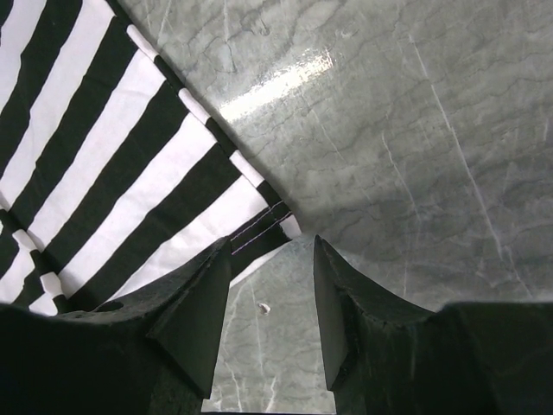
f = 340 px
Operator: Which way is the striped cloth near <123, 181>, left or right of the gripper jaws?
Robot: left
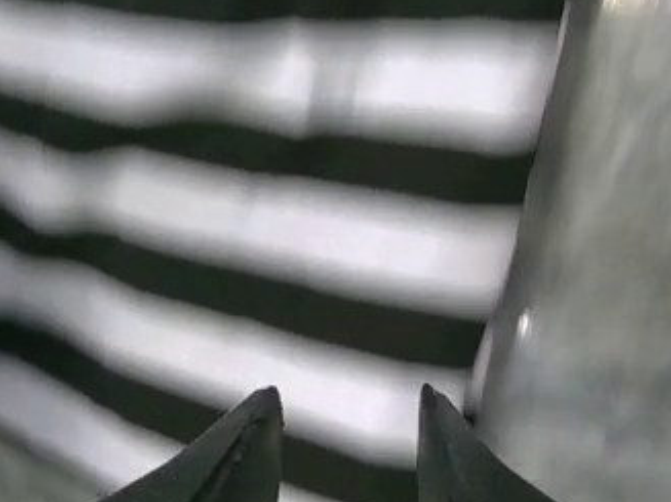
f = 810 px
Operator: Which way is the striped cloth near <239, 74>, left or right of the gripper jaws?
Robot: left
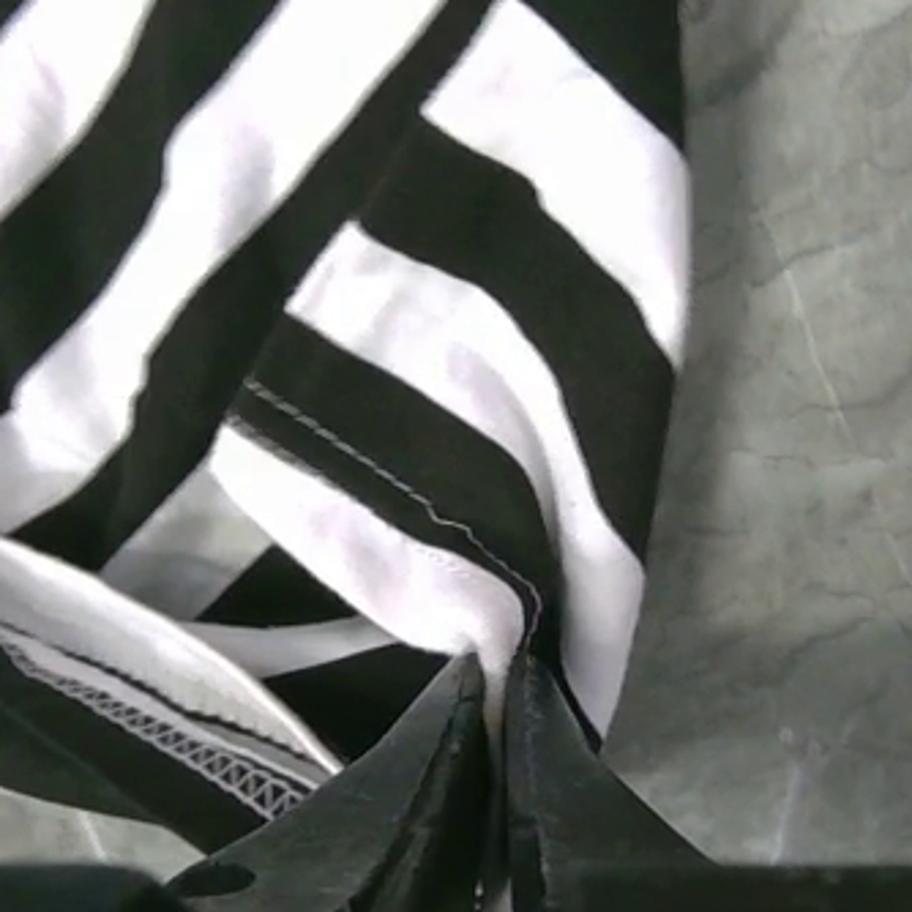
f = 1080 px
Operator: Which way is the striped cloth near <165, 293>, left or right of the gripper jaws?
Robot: left
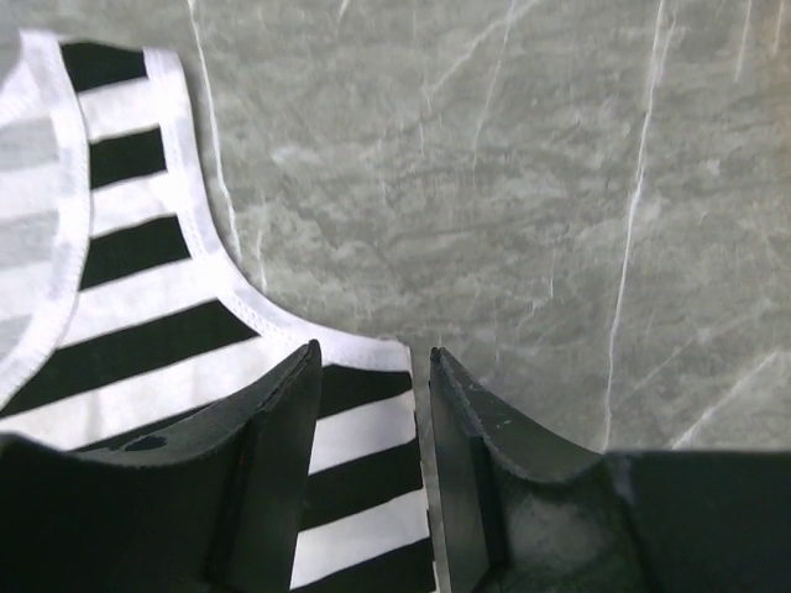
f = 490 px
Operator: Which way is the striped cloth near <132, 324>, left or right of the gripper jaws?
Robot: left
